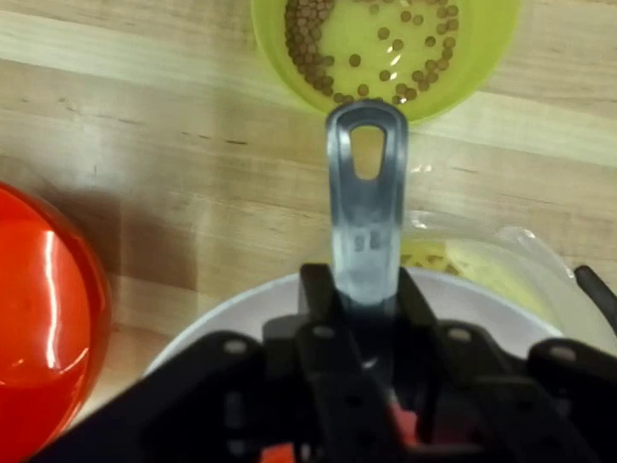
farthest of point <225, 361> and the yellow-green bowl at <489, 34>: the yellow-green bowl at <489, 34>
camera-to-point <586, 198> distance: 33 centimetres
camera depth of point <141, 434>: 9 centimetres
